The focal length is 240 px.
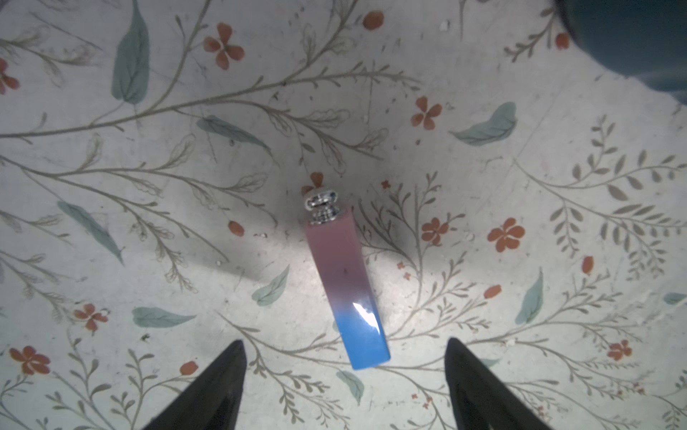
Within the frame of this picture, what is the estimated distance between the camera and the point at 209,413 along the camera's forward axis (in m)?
0.070

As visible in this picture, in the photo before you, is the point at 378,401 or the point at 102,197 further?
the point at 378,401

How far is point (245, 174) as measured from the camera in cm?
10.5

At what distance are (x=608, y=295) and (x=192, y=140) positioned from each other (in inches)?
8.53

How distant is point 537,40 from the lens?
0.309ft

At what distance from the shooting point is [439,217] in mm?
113

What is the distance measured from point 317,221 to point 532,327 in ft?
0.432

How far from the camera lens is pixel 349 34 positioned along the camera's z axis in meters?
0.092

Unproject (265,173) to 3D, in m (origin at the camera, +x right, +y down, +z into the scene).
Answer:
(-0.034, -0.017, 0.106)

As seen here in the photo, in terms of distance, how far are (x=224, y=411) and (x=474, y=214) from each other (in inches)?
4.86

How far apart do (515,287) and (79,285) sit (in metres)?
0.218

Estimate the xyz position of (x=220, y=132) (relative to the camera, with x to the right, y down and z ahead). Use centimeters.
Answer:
(-5.1, -3.2, 10.0)

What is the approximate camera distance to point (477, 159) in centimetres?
10.6

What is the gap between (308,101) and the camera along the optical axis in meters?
0.098

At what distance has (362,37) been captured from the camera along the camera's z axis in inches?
3.63

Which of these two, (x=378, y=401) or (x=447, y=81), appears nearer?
(x=447, y=81)

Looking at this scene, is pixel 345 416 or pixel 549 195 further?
pixel 345 416
